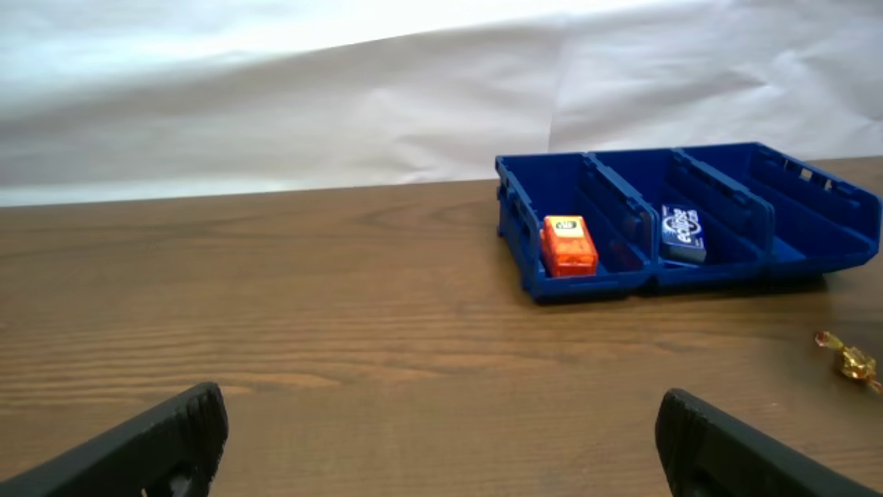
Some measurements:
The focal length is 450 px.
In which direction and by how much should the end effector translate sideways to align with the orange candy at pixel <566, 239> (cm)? 9.9 cm to the right.
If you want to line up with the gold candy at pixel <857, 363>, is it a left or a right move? Right.
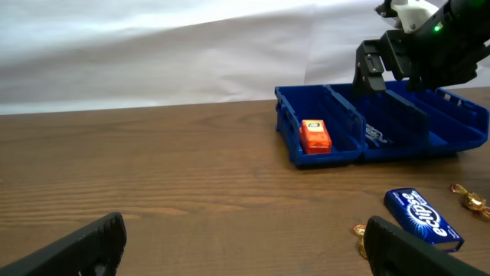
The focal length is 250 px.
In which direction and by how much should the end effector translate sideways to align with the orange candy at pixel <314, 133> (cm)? 9.9 cm to the right.
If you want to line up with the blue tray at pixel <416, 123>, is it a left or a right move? Right.
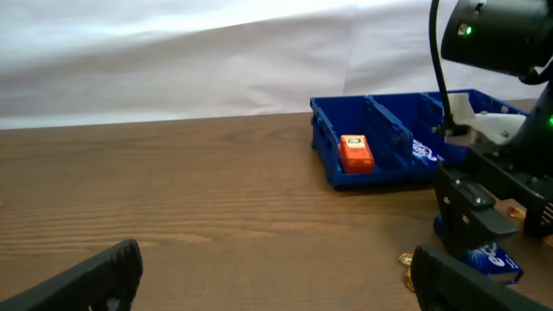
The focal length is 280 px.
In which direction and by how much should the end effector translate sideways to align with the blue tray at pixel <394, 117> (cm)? 15.4 cm to the right.
